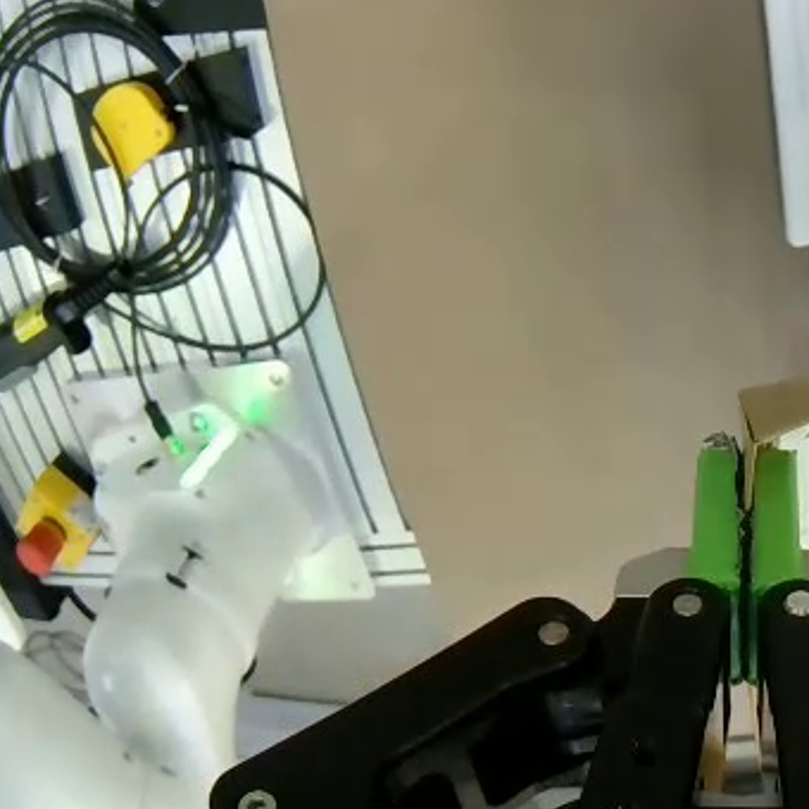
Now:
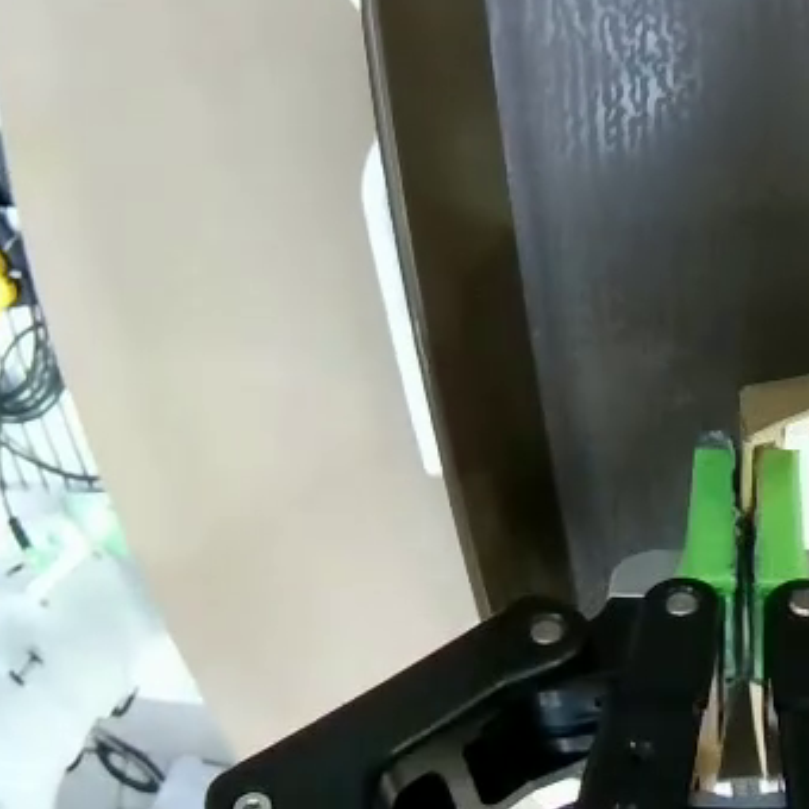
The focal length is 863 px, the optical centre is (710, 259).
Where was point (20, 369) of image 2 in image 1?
[163, 230]
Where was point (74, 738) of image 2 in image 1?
[246, 642]
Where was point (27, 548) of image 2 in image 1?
[167, 436]
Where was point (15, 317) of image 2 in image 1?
[161, 166]
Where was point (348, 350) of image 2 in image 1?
[696, 131]
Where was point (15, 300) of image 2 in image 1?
[170, 143]
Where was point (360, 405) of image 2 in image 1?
[700, 191]
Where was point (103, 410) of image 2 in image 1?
[360, 225]
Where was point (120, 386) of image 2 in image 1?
[390, 193]
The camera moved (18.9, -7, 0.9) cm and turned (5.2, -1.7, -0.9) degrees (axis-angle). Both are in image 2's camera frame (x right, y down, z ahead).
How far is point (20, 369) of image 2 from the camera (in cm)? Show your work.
Same point in image 1: (163, 230)
Lens distortion: too large to triangulate
Estimated depth: about 55.0 cm
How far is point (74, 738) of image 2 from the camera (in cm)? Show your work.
Same point in image 1: (246, 642)
Lens distortion: too large to triangulate
Estimated depth: about 46.8 cm
